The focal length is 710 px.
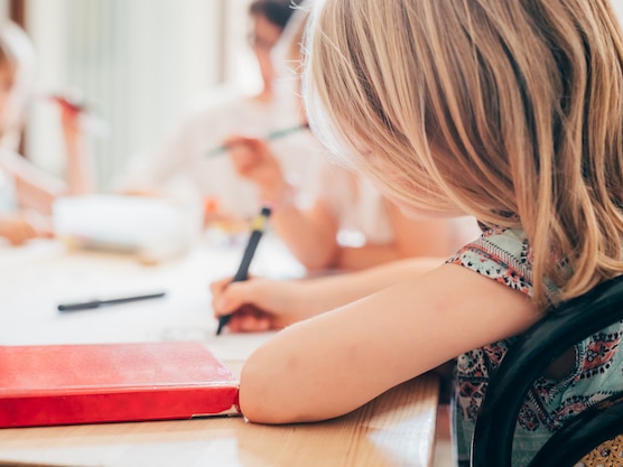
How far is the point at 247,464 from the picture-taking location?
427 mm

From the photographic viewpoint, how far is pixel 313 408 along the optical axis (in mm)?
480

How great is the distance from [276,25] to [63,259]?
3.08ft

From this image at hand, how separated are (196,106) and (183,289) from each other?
1388mm

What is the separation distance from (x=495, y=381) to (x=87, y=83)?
2.68m

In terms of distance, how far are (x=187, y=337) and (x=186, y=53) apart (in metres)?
2.24

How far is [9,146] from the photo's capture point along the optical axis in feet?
7.89

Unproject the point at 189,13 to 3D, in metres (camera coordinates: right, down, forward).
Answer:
(-0.47, -0.84, 2.74)

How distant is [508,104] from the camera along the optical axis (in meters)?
0.48

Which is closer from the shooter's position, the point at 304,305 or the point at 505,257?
the point at 505,257

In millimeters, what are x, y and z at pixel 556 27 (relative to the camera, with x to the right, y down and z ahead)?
(167, -140, 489)

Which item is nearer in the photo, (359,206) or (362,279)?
(362,279)

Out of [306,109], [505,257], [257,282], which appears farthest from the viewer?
[257,282]

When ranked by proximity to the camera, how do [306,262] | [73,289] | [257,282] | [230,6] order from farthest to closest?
[230,6] > [306,262] > [73,289] > [257,282]

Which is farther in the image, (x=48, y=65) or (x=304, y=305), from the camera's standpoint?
(x=48, y=65)

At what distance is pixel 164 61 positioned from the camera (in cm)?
275

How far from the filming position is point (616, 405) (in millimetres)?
436

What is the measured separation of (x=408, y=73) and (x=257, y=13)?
1394mm

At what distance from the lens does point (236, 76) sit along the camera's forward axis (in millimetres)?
2793

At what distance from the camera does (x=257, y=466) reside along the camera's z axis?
1.39 ft

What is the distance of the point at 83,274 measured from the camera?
3.40ft

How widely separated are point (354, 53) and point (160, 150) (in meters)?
1.70

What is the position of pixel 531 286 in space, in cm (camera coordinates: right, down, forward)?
(14, 3, 47)
